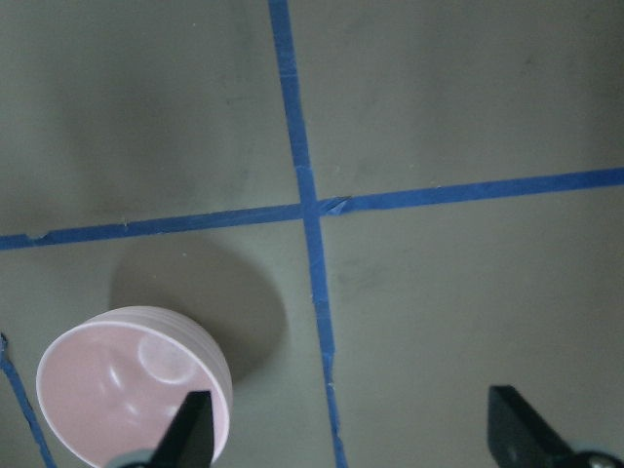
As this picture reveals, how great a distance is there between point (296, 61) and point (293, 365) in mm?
196

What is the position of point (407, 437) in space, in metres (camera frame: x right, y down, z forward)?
(0.067, 0.145, 0.324)

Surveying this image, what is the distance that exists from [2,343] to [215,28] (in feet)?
0.908

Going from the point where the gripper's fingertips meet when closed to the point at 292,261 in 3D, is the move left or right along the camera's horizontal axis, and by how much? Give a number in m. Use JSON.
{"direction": "left", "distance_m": 0.026}

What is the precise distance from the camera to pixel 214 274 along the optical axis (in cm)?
29.4

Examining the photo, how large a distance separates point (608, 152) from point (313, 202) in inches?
6.42

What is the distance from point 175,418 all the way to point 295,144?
0.557 feet

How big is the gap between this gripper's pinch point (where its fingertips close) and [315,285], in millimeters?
132

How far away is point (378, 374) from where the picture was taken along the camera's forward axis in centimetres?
30.8

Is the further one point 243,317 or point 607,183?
point 243,317

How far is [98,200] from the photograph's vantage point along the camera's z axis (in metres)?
0.284

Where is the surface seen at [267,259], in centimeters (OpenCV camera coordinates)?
(-2.9, 1.5, 28.6)

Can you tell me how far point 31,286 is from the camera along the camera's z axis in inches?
12.33

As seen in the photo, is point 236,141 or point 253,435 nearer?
point 236,141

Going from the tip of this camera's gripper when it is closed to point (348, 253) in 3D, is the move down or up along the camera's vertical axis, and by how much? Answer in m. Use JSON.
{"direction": "up", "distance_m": 0.047}

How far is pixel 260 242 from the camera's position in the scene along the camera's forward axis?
282mm

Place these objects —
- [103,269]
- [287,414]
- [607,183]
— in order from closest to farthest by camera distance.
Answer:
[607,183]
[103,269]
[287,414]

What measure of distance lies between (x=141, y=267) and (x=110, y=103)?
0.342 feet

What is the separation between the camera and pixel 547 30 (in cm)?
22.5

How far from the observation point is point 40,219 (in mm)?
293

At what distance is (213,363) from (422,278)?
0.136 meters

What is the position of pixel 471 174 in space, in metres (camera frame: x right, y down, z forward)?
(0.089, -0.035, 0.254)

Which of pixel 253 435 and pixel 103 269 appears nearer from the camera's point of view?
pixel 103 269

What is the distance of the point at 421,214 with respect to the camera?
0.869 feet

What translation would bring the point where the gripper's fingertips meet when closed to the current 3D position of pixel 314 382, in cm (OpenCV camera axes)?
(-1.1, 4.5, 15.6)

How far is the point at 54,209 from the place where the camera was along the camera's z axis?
0.949 ft

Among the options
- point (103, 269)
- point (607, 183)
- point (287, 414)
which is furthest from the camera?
point (287, 414)
